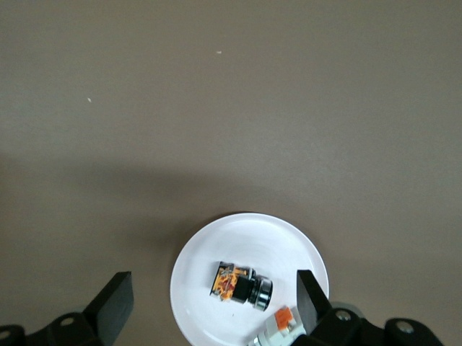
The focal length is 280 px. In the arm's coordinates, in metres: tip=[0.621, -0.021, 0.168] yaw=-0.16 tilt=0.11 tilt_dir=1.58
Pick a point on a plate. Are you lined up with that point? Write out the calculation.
Plate: pixel (209, 251)
Going straight down, the gripper lands at: (224, 223)
Error right in the picture ≈ -0.019 m
Error up in the picture ≈ -0.035 m
Picture right, in the arm's axes = (cos(yaw), sin(yaw)) = (cos(-0.16), sin(-0.16)) = (0.987, -0.159)
Picture up, in the arm's axes = (-sin(yaw), cos(yaw)) = (0.159, 0.987)
Move = error right × picture right + error up × picture up = -0.019 × (0.987, -0.159) + (-0.035) × (0.159, 0.987) = (-0.024, -0.032) m
Target = tip + move = (0.621, -0.021) + (-0.024, -0.032) = (0.597, -0.053) m
Length of the move = √((-0.024)² + (-0.032)²) = 0.040 m
Lined up (within 0.02 m)? 0.040 ≥ 0.02, so no
